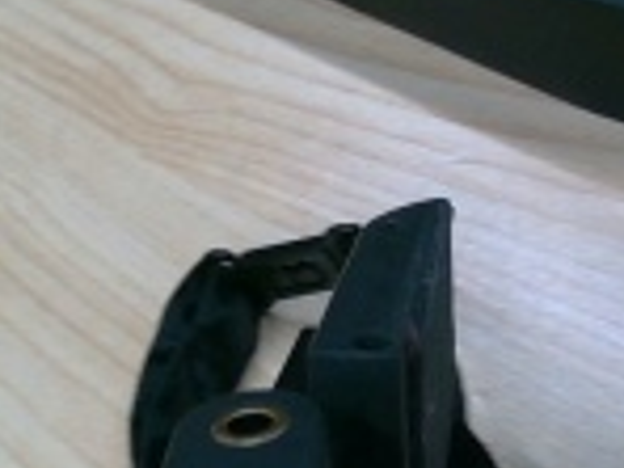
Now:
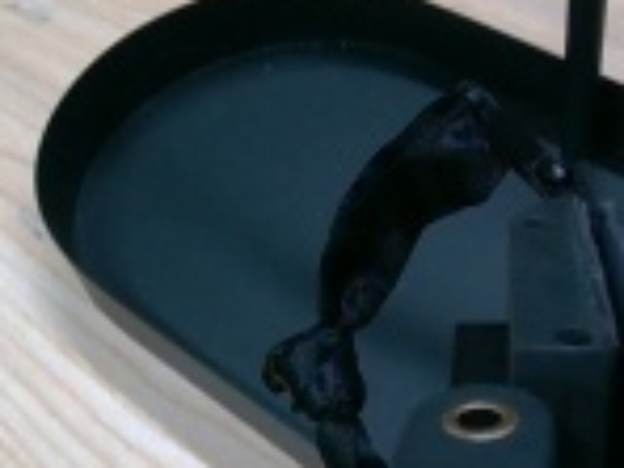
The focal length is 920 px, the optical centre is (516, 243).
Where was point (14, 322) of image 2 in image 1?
out of view
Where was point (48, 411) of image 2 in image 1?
out of view
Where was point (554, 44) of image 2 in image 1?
out of view
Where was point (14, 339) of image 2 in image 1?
out of view
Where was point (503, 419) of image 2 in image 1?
on the gripper
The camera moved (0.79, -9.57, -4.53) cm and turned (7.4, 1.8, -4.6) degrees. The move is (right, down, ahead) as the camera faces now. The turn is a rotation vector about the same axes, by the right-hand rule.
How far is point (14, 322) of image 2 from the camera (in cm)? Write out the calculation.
Match in image 1: out of view, so can't triangulate
Depth by eye ≈ 28.3 cm
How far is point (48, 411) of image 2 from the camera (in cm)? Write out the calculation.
Match in image 1: out of view, so can't triangulate
Depth by eye ≈ 26.3 cm
